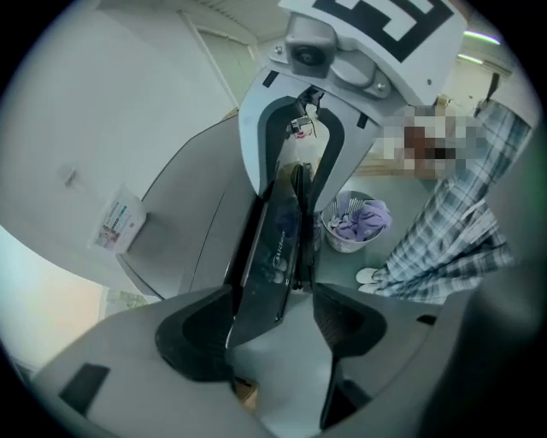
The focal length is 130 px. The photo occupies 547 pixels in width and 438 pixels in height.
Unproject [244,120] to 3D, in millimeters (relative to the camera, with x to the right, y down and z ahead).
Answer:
(-23, -85, 91)

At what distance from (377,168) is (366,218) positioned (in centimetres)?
100.5

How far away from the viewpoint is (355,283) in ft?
2.416

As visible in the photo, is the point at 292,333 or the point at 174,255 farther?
the point at 292,333

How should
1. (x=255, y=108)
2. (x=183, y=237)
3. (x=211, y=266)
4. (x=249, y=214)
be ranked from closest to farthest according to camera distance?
(x=255, y=108)
(x=211, y=266)
(x=249, y=214)
(x=183, y=237)

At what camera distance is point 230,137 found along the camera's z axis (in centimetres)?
28.5

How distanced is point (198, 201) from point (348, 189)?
4.516ft

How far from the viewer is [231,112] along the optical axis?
4.763 feet

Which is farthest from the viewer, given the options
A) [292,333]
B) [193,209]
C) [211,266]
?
[292,333]

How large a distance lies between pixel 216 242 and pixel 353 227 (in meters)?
0.914

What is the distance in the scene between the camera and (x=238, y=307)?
0.088m

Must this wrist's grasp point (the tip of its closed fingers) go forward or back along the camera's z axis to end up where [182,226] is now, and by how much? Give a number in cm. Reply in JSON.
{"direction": "forward", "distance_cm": 5.8}

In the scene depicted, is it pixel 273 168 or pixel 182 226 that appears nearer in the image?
pixel 273 168

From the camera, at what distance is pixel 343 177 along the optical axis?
0.097m

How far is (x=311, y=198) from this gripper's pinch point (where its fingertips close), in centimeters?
8.1

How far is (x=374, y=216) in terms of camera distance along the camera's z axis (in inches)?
24.05

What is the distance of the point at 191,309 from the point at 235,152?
0.245 metres

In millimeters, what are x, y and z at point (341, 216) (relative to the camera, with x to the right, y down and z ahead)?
(504, -37, 868)

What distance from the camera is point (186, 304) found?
0.143ft

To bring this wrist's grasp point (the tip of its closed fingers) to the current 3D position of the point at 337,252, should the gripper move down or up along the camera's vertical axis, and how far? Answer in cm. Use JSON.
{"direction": "down", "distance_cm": 17.7}

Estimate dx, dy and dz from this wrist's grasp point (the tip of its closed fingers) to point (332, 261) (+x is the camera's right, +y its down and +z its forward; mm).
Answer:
(421, 234, 742)

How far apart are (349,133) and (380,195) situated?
1.371 m

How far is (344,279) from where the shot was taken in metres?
0.775

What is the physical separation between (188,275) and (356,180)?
154.6 centimetres

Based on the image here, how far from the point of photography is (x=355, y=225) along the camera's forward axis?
31.21 inches

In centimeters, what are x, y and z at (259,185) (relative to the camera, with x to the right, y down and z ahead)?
(-1.2, -3.6, 12.5)

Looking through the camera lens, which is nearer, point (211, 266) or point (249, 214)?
point (211, 266)
